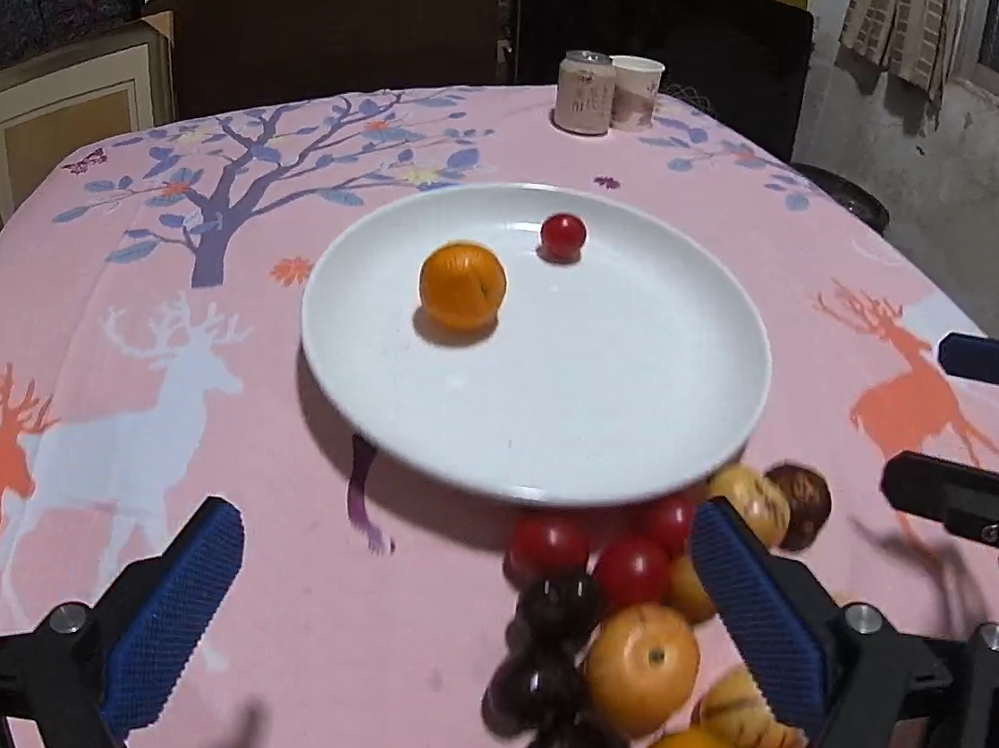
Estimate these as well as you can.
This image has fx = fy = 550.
In terms of the image's left and right, which way does the white plate located at 619,373 go to reach the big orange located at 461,281?
left
Would the big orange located at 461,281 be too wide to fit between fingers spread 10 centimeters apart? Return a boolean.
False
